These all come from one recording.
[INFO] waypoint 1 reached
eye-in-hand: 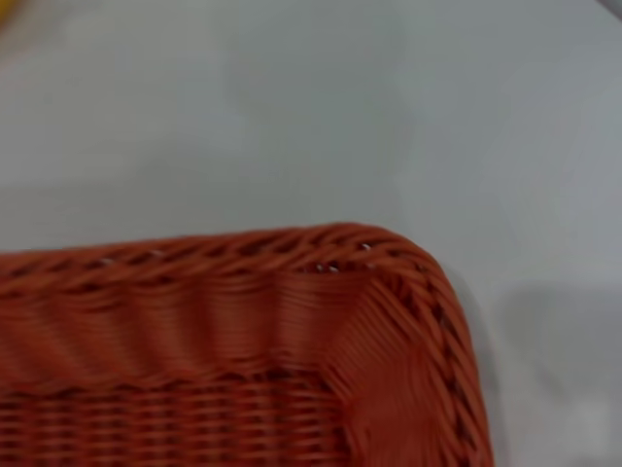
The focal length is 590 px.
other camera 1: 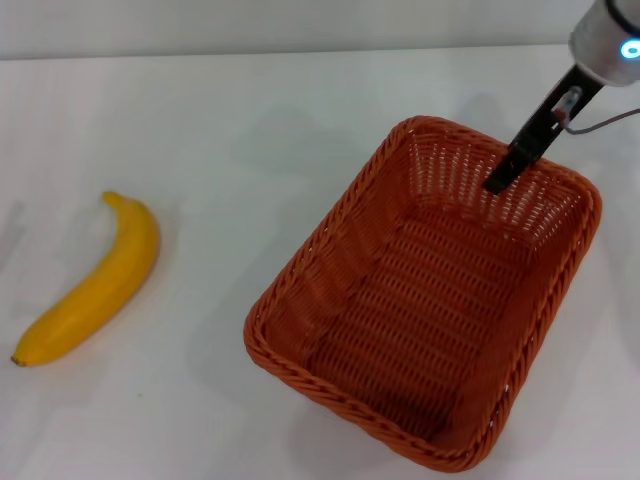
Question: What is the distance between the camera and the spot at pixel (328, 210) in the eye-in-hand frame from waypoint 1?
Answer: 325 millimeters

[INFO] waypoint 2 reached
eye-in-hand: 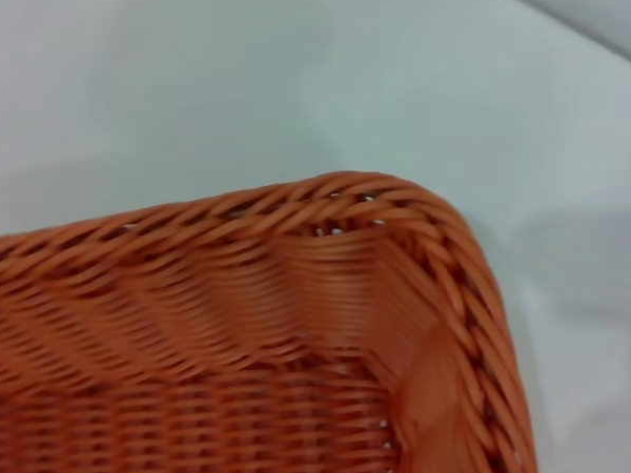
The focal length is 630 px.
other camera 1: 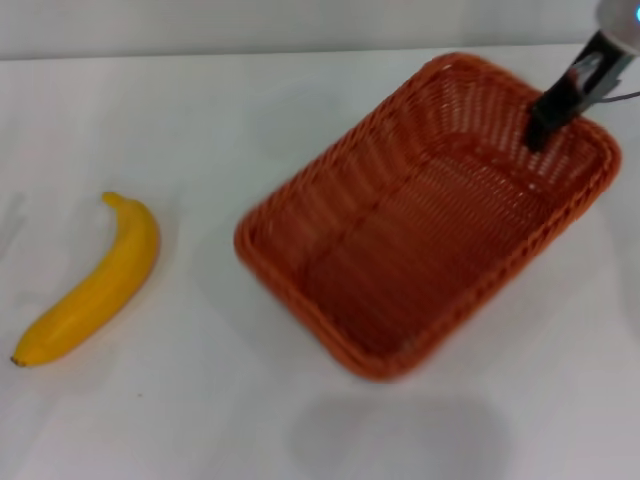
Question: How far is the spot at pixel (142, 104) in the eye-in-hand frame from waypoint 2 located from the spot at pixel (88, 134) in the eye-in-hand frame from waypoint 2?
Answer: 32 millimeters

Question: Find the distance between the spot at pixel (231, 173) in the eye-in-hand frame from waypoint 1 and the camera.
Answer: 328 millimeters

